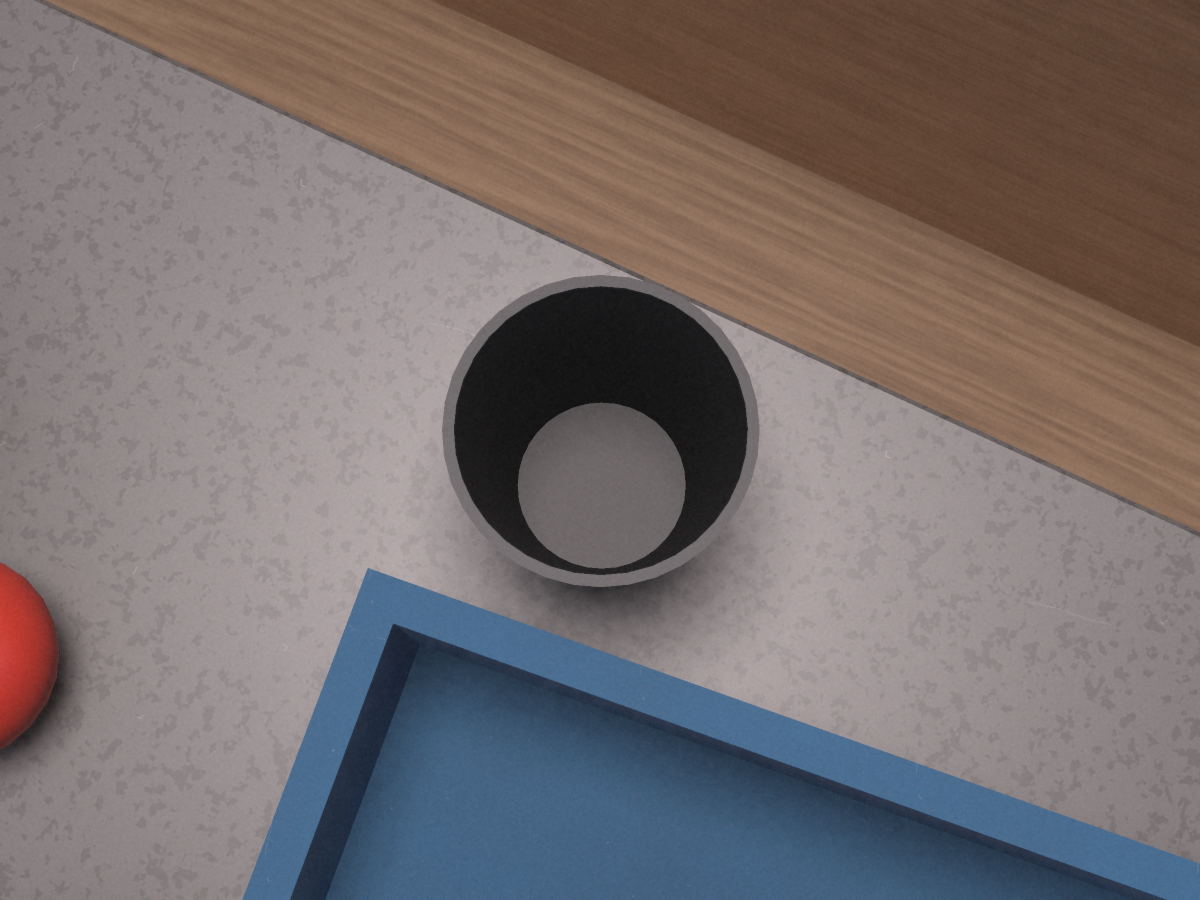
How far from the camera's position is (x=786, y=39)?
3.993 feet

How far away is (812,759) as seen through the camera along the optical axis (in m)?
0.487

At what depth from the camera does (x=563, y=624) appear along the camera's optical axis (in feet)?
1.865

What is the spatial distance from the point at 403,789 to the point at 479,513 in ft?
0.385

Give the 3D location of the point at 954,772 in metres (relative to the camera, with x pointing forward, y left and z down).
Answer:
(0.560, -0.105, 0.095)

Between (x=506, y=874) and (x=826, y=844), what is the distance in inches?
3.69

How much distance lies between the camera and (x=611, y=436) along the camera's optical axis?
57.4cm

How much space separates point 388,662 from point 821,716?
135 millimetres

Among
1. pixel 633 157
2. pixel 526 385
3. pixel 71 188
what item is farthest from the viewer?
pixel 633 157

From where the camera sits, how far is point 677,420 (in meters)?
0.557

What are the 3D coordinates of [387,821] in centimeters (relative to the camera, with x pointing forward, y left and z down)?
(55.5, 6.2, 10.9)

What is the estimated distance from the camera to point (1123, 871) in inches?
18.97

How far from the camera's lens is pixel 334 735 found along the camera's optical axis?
48.9 cm

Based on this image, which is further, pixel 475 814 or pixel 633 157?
pixel 633 157

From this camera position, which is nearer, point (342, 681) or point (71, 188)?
point (342, 681)

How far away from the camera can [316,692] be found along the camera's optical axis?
56.5cm

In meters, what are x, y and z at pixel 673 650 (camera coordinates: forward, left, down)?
(0.567, -0.022, 0.060)

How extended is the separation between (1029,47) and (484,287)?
1.938 feet

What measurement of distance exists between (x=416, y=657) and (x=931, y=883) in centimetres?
16.4

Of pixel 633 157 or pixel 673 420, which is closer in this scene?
pixel 673 420

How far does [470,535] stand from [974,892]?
181 mm

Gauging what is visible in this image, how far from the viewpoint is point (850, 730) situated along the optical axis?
0.563m

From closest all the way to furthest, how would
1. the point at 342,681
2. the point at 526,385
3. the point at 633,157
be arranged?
1. the point at 342,681
2. the point at 526,385
3. the point at 633,157
